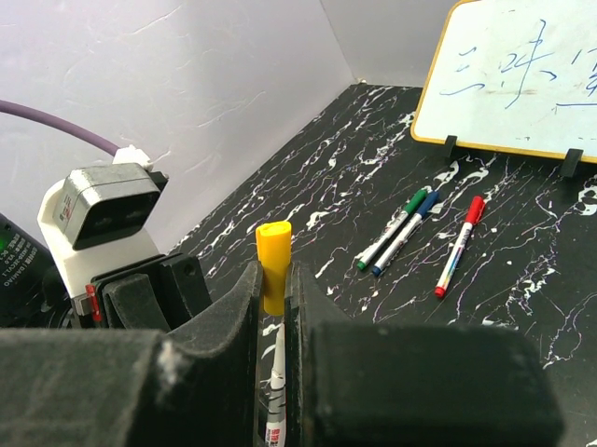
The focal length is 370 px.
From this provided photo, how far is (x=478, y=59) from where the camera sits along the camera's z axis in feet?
1.629

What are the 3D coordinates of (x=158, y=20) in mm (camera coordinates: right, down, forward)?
(-243, -357, 626)

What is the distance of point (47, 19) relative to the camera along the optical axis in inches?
21.66

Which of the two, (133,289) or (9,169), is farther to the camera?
(9,169)

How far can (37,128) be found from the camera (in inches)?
23.03

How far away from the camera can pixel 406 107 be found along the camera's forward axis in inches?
26.70

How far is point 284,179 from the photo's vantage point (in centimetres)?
71.1

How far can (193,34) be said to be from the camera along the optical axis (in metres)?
0.664

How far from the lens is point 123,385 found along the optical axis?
0.100 feet

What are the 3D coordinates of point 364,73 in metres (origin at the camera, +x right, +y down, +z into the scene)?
(0.149, -0.352, 0.835)

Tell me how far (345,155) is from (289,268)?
0.556 metres

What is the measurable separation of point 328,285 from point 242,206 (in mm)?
304

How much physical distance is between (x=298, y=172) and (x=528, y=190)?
0.390 m

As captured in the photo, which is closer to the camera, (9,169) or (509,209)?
(509,209)

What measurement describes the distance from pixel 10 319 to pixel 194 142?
0.556 metres

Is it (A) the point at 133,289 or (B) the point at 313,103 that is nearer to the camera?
(A) the point at 133,289

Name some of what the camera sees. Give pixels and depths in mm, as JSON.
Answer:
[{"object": "pen", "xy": [277, 387], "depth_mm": 171}]

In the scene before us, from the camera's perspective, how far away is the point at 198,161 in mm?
744
